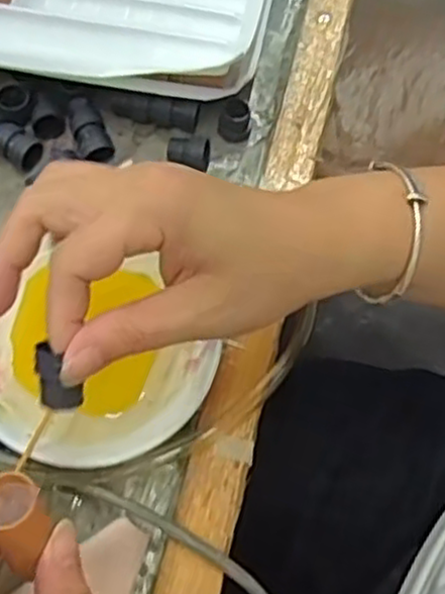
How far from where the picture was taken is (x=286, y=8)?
489 millimetres

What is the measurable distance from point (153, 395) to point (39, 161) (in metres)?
0.163

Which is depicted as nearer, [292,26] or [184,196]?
[184,196]

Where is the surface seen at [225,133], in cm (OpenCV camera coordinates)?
(0.1, -10.2, 44.5)

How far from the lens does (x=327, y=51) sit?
1.487ft

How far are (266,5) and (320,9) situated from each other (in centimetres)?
3.8

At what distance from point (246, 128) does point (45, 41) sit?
13.3 cm

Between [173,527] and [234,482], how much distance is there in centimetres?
3.6

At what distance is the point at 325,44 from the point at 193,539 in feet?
0.985

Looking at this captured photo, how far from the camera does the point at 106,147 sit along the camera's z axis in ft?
1.393

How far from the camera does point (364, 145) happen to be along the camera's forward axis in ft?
2.141

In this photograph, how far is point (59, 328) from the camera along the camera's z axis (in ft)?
0.866

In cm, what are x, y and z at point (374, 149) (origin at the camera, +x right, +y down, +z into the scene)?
(13.5, -13.4, 65.4)

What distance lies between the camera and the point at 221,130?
44.5 cm

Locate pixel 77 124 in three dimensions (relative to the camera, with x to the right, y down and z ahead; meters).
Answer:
(-0.089, -0.106, 0.431)

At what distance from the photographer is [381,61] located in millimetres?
642

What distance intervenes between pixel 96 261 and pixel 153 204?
2.9 cm

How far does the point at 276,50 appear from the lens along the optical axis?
18.79 inches

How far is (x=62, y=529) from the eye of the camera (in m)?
0.276
